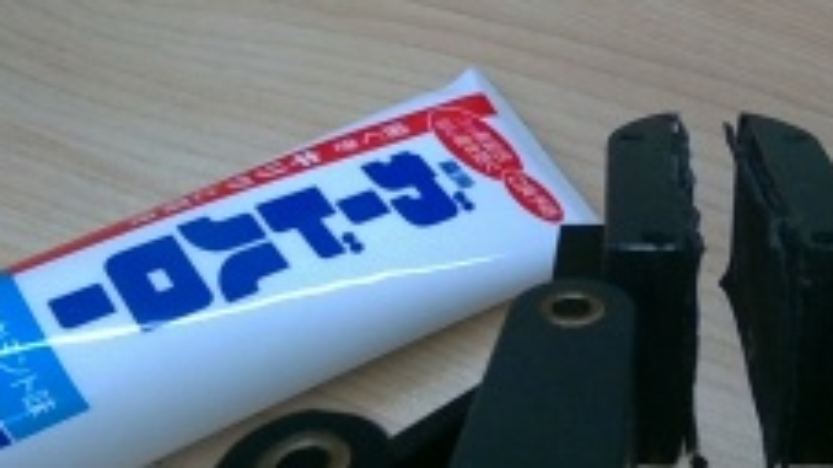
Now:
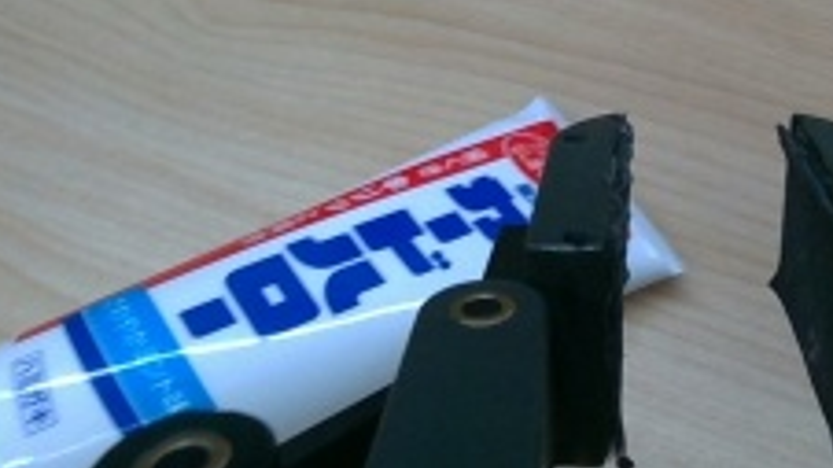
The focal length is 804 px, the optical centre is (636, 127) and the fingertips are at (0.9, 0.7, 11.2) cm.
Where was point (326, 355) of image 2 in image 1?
[215, 346]
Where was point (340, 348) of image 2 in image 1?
[233, 338]
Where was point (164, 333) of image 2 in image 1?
[29, 323]
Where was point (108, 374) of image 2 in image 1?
out of view
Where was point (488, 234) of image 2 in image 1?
[405, 216]
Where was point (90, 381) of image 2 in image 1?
out of view
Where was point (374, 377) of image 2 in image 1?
[276, 370]
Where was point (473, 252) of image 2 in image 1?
[386, 234]
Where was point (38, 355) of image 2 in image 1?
out of view
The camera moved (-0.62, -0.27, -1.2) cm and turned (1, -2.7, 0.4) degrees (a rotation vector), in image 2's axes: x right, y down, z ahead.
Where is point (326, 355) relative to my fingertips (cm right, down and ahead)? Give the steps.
Match in image 1: (215, 346)
Lens distortion: small
Without the rotation = (215, 346) rotated by (-1, 2.7, -0.4) degrees = (262, 359)
Parallax in x = 262 - 326 = -64 px
Pixels from centre = 262 - 636 = -374 px
Depth = (focal length × move right - pixels from centre × move ahead) / parallax = (804 × (-0.62) - (-374) × (-1.2)) / (-64) = (-498.48 - 448.8) / (-64) = -947.28 / (-64) = 14.8 cm
Right of the camera = (x - centre x) × depth / focal length = (326 - 636) × 14.8 / 804 = -5.7 cm
Down from the camera = (y - centre y) × depth / focal length = (355 - 127) × 14.8 / 804 = 4.2 cm
Offset = (right, down, depth) - fingertips = (-5.7, 4.2, 14.8) - (0.9, 0.7, 11.2) = (-6.6, 3.5, 3.6) cm
Between the fingers? no
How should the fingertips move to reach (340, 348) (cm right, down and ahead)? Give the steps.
Match in image 1: (233, 338)
Lens distortion: small
Without the rotation = (233, 338) rotated by (-1, 2.7, -0.4) degrees = (279, 351)
Parallax in x = 279 - 340 = -61 px
Pixels from centre = 279 - 636 = -357 px
Depth = (focal length × move right - pixels from centre × move ahead) / parallax = (804 × (-0.62) - (-357) × (-1.2)) / (-61) = (-498.48 - 428.4) / (-61) = -926.88 / (-61) = 15.2 cm
Right of the camera = (x - centre x) × depth / focal length = (340 - 636) × 15.2 / 804 = -5.6 cm
Down from the camera = (y - centre y) × depth / focal length = (348 - 127) × 15.2 / 804 = 4.2 cm
Offset = (right, down, depth) - fingertips = (-5.6, 4.2, 15.2) - (0.9, 0.7, 11.2) = (-6.5, 3.5, 4.0) cm
Between the fingers? no
